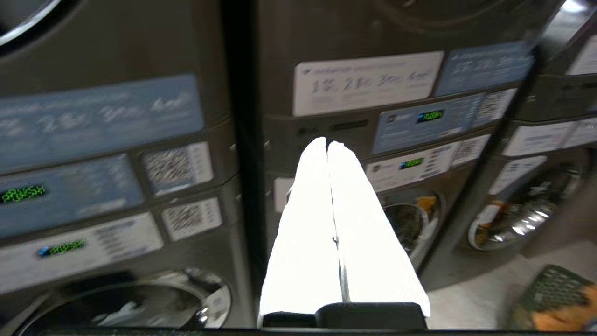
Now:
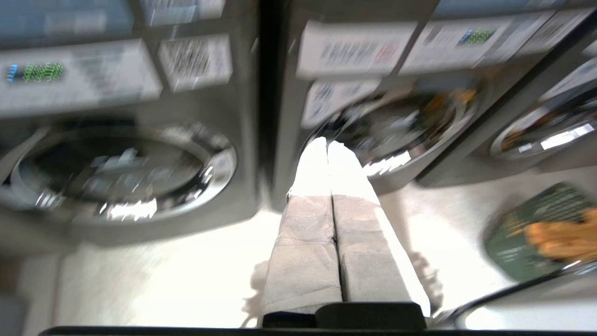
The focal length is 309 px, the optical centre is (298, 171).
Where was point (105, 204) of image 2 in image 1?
out of view
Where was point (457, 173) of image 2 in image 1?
[449, 272]
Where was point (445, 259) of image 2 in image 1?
out of view
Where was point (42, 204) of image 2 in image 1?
out of view
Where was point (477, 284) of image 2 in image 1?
out of view
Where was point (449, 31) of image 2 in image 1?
[388, 163]
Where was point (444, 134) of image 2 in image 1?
[422, 237]
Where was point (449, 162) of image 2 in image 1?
[437, 262]
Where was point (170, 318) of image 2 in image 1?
out of view
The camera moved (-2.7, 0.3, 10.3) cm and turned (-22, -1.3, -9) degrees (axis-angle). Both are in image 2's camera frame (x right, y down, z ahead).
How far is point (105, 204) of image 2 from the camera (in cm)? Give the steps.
Same point in image 1: out of view, so can't triangulate
Depth ≈ 81.0 cm
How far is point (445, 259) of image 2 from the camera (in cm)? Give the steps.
Same point in image 1: out of view, so can't triangulate
Depth ≈ 139.6 cm
